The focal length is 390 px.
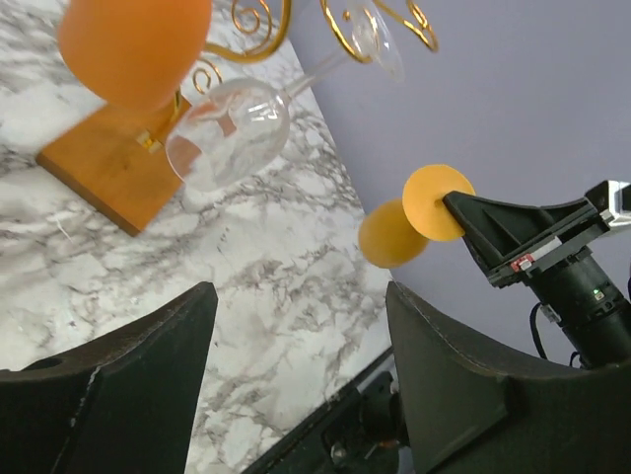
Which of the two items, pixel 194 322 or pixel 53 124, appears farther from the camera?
pixel 53 124

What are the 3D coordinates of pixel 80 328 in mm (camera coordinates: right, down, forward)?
(-222, 80, 356)

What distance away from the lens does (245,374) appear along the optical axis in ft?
1.531

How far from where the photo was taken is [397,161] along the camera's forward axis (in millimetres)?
795

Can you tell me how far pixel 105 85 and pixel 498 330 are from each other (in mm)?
743

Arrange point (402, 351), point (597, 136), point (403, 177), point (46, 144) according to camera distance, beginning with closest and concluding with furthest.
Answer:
point (402, 351), point (46, 144), point (597, 136), point (403, 177)

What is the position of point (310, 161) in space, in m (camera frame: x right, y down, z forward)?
(-0.017, -0.154, 0.743)

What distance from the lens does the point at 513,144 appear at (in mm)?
668

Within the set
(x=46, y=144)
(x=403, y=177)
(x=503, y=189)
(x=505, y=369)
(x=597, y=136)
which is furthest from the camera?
(x=403, y=177)

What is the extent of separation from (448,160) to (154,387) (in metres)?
0.731

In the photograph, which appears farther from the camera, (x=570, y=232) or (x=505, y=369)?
(x=570, y=232)

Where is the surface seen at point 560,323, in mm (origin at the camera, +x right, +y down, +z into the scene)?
(213, 72, 338)

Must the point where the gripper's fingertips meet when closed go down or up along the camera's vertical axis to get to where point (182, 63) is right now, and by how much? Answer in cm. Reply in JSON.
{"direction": "up", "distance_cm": 14.1}

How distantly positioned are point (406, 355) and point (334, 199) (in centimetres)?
64.9

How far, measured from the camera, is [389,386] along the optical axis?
0.654m

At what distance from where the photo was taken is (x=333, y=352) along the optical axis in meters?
0.595

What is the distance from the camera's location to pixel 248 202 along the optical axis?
0.580m

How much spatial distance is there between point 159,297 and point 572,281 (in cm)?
40.2

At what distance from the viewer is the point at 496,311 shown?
73.6 cm

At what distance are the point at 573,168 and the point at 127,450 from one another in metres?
0.730

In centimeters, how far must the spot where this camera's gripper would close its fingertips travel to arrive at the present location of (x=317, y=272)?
49.0

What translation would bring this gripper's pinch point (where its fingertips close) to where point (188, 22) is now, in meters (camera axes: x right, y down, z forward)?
(-0.075, -0.157, 0.092)

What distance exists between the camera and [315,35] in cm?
85.8

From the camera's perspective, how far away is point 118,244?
0.412 m

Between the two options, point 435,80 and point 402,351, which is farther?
point 435,80

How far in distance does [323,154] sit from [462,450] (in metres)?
0.749

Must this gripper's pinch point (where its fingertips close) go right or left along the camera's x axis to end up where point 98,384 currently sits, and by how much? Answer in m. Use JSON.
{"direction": "left", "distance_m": 0.033}
